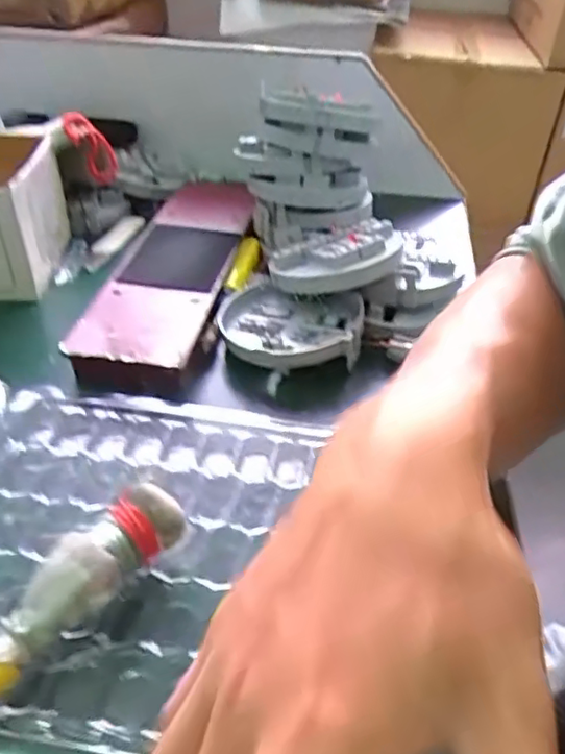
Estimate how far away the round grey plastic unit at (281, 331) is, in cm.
47.4
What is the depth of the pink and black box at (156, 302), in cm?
53.4
